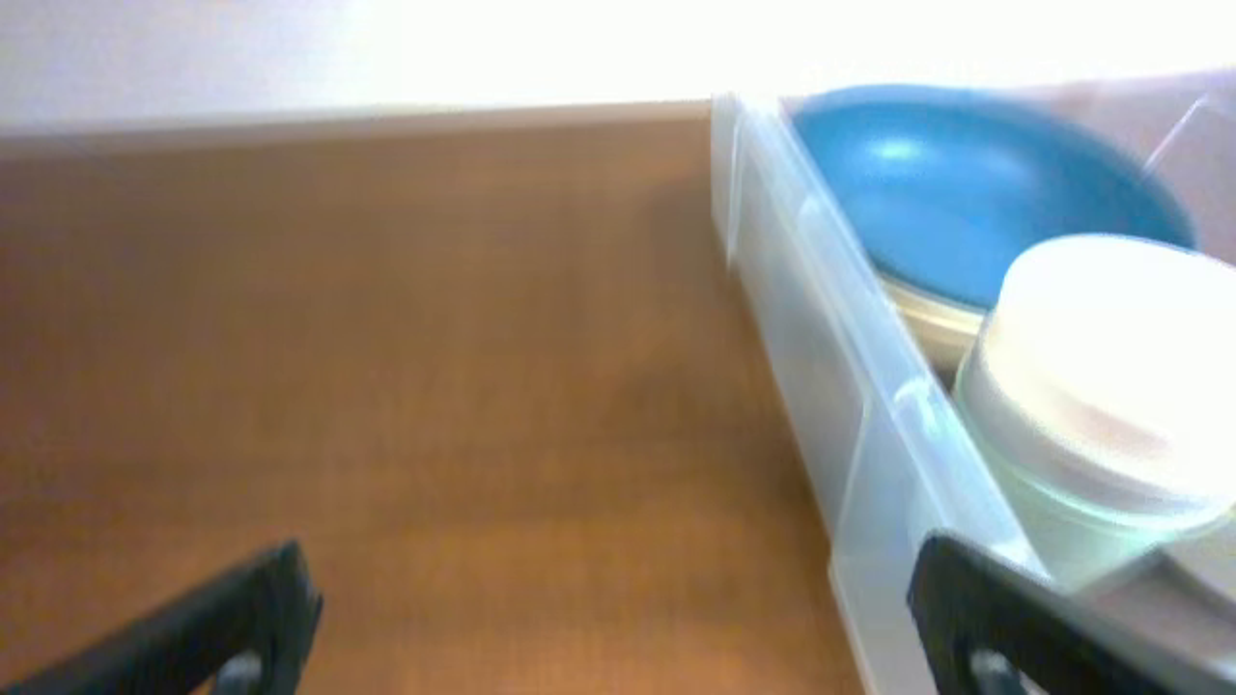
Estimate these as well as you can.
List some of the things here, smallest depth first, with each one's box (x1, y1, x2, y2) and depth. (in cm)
white lidded jar: [954, 234, 1236, 591], 15.6 cm
blue bowl: [794, 87, 1194, 311], 39.2 cm

